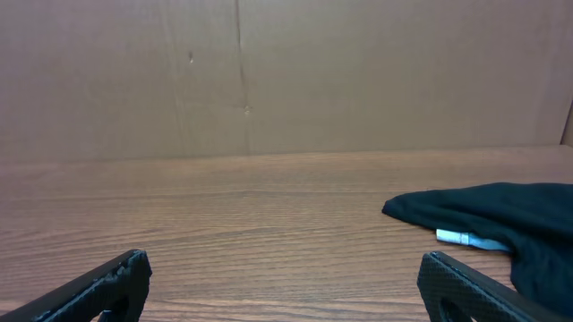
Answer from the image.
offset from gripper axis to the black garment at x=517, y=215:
28.2 centimeters to the right; 13.4 centimeters down
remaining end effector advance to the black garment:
21.9 centimeters
